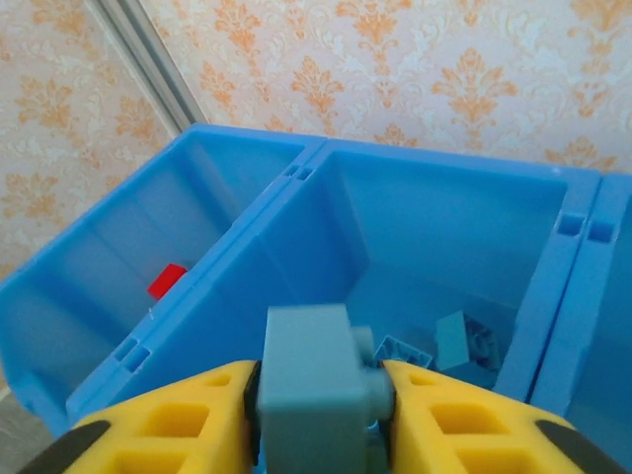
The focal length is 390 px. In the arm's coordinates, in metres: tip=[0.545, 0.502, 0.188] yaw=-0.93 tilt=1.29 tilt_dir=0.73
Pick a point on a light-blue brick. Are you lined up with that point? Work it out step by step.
Light-blue brick: at (308, 369)
Going straight down, the gripper lands at: (321, 378)
Error right in the picture ≈ 0.004 m
Error up in the picture ≈ -0.008 m, after correcting for the viewing angle (in raw pixels, the point is above the landing spot)
Picture right, in the arm's axes = (cos(yaw), sin(yaw)) = (cos(-0.93), sin(-0.93)) = (0.598, -0.802)
Picture up, in the arm's axes = (-sin(yaw), cos(yaw)) = (0.802, 0.598)
Move = error right × picture right + error up × picture up = 0.004 × (0.598, -0.802) + (-0.008) × (0.802, 0.598) = (-0.004, -0.008) m
Goal = tip + move = (0.545, 0.502) + (-0.004, -0.008) = (0.541, 0.494) m
Length of the move = √((-0.004)² + (-0.008)²) = 0.009 m
Lined up (within 0.02 m)? 0.009 < 0.02, so yes
